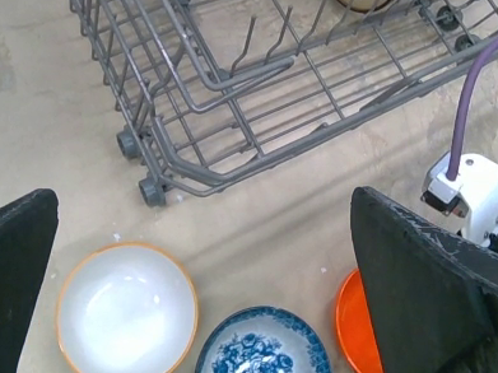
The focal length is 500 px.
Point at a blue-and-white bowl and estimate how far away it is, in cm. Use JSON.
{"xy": [263, 365], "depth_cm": 44.8}
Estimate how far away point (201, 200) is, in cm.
50.2
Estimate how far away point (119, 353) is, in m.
0.415
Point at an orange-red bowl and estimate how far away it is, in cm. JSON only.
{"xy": [353, 320], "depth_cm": 46.8}
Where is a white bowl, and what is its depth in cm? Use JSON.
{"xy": [126, 320], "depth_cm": 42.9}
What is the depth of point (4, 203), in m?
0.450
